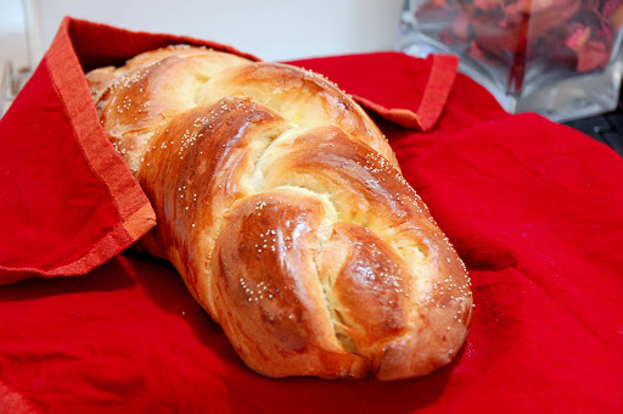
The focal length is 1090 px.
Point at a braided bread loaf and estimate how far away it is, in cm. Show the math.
Position in the image: (287, 214)
Edge pixels: (130, 61), (444, 364)
Size in pixels = √((444 - 130)² + (364 - 61)²) = 436 px
Actual size ≈ 25.0 cm
Distance = focal length × actual size / size in pixels = 1090 × 25.0 / 436 = 62.5 cm
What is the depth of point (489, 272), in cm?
66.9
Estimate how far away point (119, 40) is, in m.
0.785
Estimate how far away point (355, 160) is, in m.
0.639
